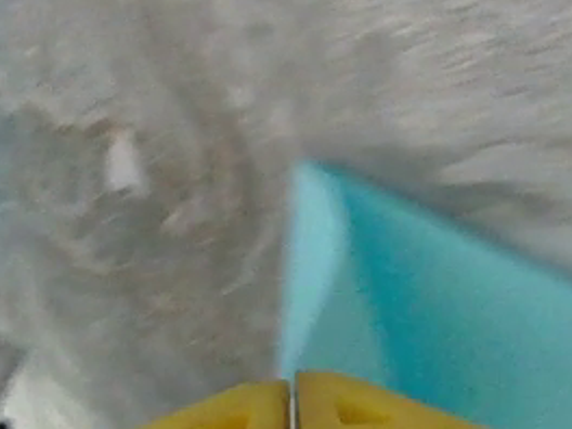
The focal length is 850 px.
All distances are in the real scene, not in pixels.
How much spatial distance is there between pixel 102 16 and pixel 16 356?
10.4 cm

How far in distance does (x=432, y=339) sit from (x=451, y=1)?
5.7 centimetres

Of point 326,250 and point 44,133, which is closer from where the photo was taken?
point 326,250

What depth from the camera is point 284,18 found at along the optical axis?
16.5 centimetres

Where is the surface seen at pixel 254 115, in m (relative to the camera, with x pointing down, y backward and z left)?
(-0.021, -0.178, 0.007)

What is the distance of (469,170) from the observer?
0.136 m

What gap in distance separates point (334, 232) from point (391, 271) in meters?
0.016

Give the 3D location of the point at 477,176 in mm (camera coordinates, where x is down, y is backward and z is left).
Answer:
(-6, -135, -31)

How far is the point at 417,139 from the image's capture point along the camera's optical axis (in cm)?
14.4

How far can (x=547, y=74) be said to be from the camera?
0.122 meters

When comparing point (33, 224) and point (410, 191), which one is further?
point (33, 224)

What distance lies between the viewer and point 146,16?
20.7cm

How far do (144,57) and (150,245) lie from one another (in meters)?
0.048

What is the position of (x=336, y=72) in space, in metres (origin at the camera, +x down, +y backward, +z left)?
(-0.027, -0.157, -0.010)

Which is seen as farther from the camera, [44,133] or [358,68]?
[44,133]

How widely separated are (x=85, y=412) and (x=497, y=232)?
0.170 meters

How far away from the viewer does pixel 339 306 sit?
0.539 feet

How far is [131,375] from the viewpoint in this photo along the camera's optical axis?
0.239 m

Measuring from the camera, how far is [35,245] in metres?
0.280

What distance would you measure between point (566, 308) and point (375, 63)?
5.2cm

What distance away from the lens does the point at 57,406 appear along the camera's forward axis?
0.281 meters
